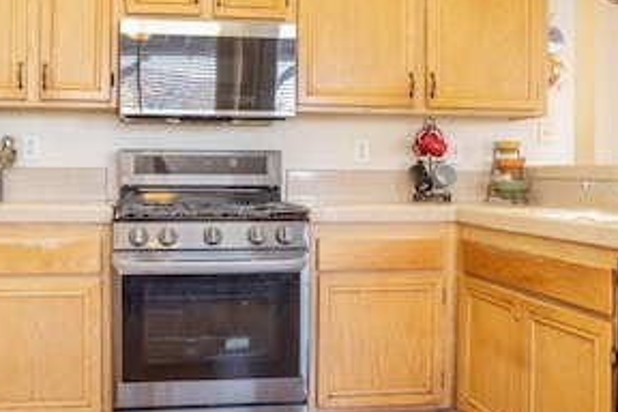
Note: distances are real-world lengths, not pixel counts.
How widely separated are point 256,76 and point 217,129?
38 centimetres

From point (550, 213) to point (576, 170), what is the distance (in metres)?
0.60

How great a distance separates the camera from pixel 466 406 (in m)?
2.80

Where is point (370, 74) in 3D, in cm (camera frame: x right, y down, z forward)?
(26, -60, 301)

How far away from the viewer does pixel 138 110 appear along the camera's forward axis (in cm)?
271

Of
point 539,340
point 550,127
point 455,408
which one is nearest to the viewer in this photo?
point 539,340

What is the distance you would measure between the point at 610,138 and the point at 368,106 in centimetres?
277

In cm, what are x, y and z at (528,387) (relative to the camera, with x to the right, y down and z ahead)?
(72, 61, 238)

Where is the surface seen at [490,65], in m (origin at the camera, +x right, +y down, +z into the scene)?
(0.82, -0.65, 3.16)

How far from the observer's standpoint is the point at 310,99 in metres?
2.93

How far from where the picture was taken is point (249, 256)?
254 centimetres

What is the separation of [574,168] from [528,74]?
482mm

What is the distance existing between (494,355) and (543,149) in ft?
4.61

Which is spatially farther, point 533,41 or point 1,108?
point 533,41

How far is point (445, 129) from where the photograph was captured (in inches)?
135

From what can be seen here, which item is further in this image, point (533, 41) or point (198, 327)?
point (533, 41)

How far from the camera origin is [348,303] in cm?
274

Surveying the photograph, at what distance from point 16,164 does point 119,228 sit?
0.82 meters

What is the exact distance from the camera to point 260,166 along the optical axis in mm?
3088

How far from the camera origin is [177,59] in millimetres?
2735

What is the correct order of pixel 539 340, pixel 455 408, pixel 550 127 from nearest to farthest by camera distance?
pixel 539 340 → pixel 455 408 → pixel 550 127

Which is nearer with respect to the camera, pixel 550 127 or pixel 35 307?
pixel 35 307

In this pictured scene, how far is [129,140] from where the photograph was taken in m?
2.99
